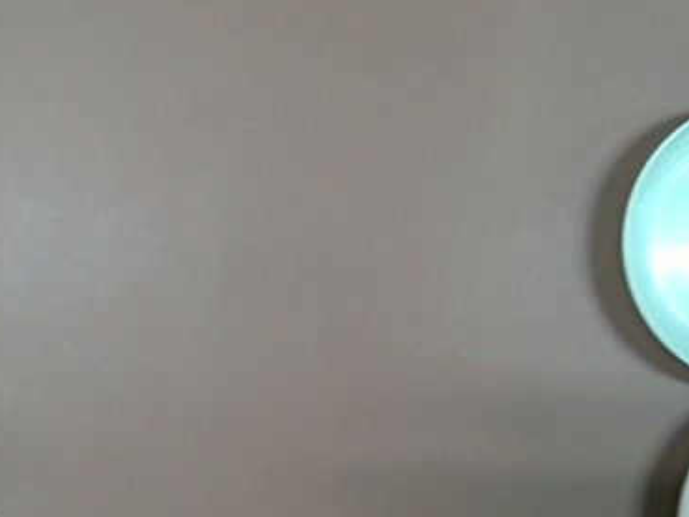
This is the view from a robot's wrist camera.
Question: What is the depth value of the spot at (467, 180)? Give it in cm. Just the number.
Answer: 52.7

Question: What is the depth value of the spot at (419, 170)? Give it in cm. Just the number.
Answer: 52.3

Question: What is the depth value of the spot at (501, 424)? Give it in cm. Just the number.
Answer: 51.8

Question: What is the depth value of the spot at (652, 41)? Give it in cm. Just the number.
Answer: 54.6

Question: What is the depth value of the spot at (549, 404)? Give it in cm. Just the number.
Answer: 52.2

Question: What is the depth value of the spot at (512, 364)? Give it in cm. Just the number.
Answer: 52.1

